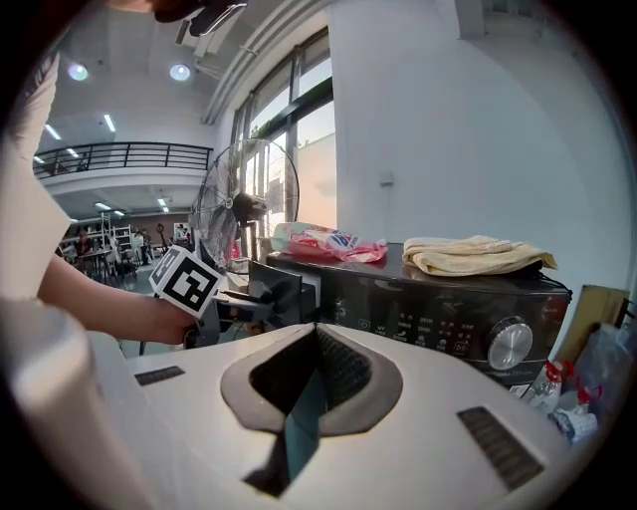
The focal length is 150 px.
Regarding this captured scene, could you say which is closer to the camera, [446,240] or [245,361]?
[245,361]

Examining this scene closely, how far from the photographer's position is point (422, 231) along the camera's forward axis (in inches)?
29.84

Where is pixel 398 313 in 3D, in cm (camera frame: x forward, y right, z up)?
(17.9, 10.8, -8.2)

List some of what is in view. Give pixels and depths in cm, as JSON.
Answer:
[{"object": "drawer", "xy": [279, 288], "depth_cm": 25.7}, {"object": "control panel", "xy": [438, 328], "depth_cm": 14.6}]

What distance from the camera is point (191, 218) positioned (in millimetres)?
3953

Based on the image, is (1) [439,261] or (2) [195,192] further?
(2) [195,192]

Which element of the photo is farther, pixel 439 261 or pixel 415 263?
pixel 415 263

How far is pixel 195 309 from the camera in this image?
0.490 ft

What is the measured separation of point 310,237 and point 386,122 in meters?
1.031

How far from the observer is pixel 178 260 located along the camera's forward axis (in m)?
0.142

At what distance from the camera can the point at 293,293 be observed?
0.231 m

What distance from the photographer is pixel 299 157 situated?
1796mm

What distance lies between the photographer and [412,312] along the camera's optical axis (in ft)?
0.547

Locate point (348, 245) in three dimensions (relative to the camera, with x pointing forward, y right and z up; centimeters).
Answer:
(34.3, 7.2, 1.4)

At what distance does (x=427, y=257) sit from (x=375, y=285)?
3.23 inches

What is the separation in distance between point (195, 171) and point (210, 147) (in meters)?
0.986

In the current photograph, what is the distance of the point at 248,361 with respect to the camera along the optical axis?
6.2 centimetres

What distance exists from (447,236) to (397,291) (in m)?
0.791
